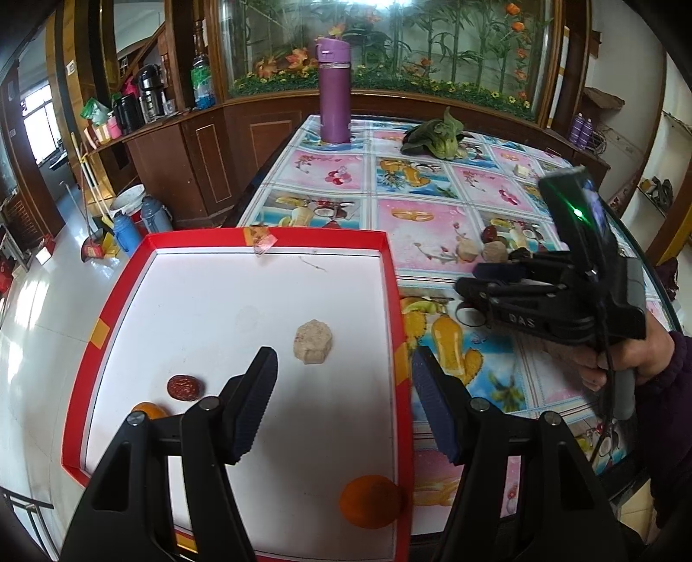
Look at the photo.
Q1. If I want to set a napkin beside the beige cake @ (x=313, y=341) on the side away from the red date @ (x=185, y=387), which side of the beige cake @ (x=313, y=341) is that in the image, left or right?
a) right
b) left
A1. a

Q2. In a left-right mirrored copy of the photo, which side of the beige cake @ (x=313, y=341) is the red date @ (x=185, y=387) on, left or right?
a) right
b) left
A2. a

